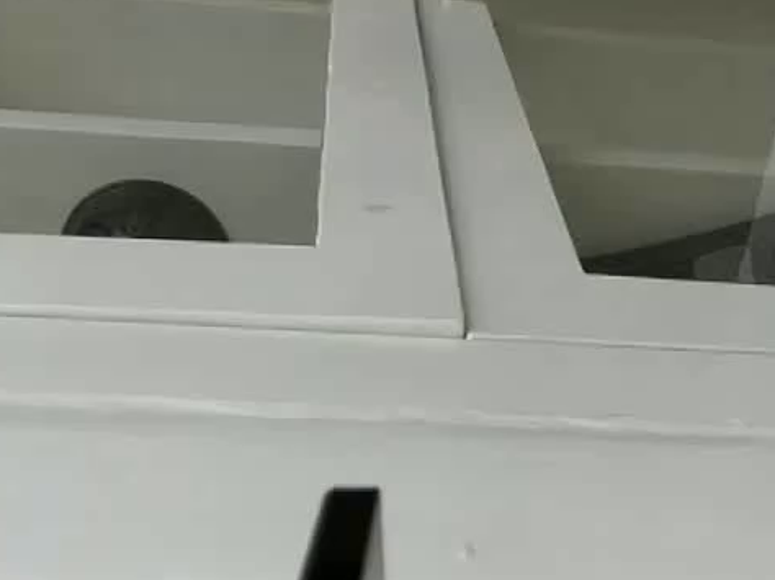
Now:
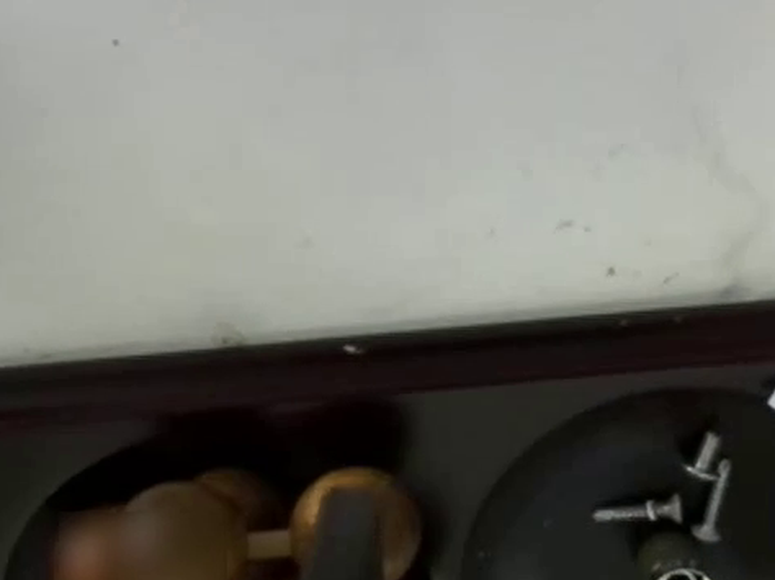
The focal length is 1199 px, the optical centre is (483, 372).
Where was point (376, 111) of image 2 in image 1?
out of view
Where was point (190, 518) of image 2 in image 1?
out of view
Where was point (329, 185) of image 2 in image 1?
out of view
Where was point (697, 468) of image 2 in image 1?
out of view
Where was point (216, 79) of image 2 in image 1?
out of view
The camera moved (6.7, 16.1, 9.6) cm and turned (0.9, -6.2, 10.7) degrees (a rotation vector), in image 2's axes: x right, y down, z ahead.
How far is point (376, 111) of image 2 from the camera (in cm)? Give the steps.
In image 1: out of view, so can't triangulate
Depth ≈ 21.7 cm
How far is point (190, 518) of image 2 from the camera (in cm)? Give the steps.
In image 1: out of view, so can't triangulate
Depth ≈ 20.7 cm
